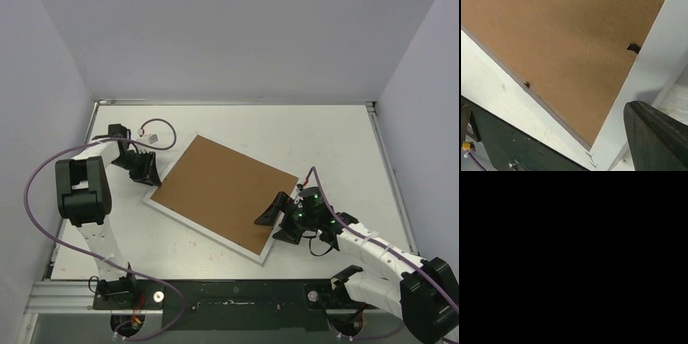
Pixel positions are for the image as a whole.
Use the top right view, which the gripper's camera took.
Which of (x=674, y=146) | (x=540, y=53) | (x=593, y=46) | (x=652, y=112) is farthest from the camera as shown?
(x=540, y=53)

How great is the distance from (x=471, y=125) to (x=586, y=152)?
0.982 ft

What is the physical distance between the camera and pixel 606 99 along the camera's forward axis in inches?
7.10

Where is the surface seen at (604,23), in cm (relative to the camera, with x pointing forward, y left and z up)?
(15.0, -1.5, 3.2)

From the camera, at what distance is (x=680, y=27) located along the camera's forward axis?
0.397 ft

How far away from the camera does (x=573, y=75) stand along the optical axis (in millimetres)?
191

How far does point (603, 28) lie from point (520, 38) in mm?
81

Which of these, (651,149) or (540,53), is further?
(540,53)

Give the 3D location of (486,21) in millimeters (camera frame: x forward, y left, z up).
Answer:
(235, 73, 53)

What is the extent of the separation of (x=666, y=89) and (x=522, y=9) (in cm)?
10.5

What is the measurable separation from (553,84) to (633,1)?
0.320 ft

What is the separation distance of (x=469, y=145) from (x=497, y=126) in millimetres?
167

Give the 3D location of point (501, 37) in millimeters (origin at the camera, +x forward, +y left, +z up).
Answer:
(231, 60, 39)

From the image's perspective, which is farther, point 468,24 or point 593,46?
point 468,24

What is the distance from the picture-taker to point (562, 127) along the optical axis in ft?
0.74

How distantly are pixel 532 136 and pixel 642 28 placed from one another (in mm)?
228

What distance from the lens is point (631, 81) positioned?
154 mm

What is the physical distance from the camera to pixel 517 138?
14.70 inches

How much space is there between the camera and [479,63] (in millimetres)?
342

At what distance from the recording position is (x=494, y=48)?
0.816 feet

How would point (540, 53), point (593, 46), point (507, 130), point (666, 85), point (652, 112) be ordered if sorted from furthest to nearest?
1. point (507, 130)
2. point (540, 53)
3. point (593, 46)
4. point (666, 85)
5. point (652, 112)

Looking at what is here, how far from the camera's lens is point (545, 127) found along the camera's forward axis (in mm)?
303

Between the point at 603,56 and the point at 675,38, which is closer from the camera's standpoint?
the point at 675,38
